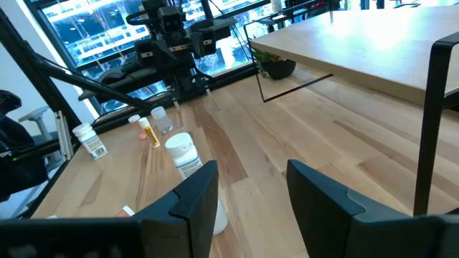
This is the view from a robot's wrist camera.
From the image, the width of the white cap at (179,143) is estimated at 4 centimetres.
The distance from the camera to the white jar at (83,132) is 54 centimetres.
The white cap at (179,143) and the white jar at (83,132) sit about 34 centimetres from each other.
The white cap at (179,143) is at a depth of 34 centimetres.
